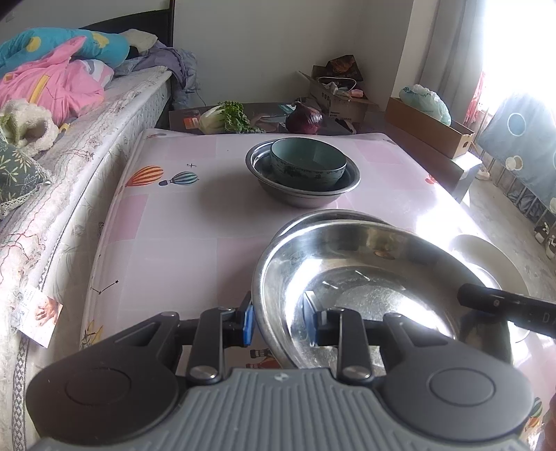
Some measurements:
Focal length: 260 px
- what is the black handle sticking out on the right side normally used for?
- it's for holding and lifting the pan it's attached to.
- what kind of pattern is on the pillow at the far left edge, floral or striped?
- floral
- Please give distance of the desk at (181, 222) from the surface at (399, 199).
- about 35.6 cm
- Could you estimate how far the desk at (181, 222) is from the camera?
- about 31.9 cm
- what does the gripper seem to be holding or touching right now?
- it seems to be touching or holding a big shiny metal pan or bowl.
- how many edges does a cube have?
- twelve edges
